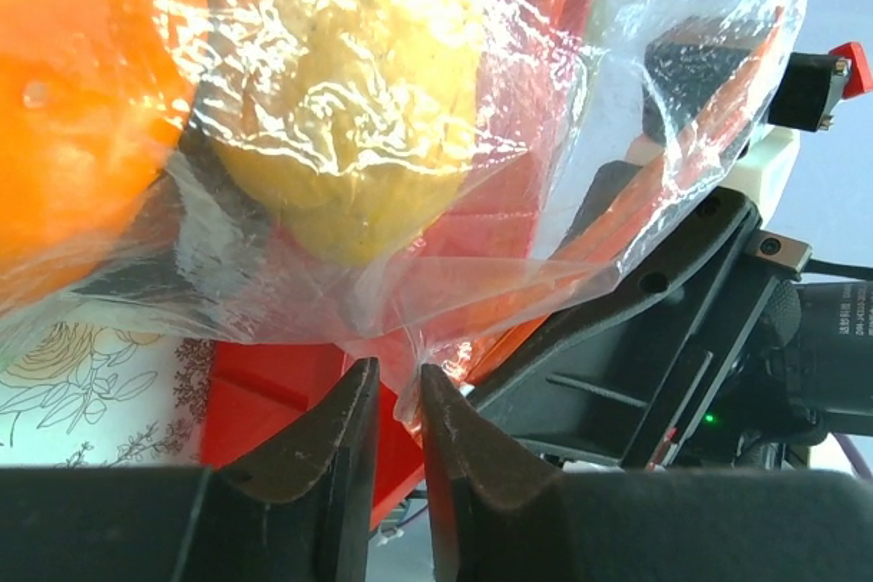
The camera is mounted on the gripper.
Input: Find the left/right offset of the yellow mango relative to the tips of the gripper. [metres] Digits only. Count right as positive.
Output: -0.01
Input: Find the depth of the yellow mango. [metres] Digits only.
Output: 0.09
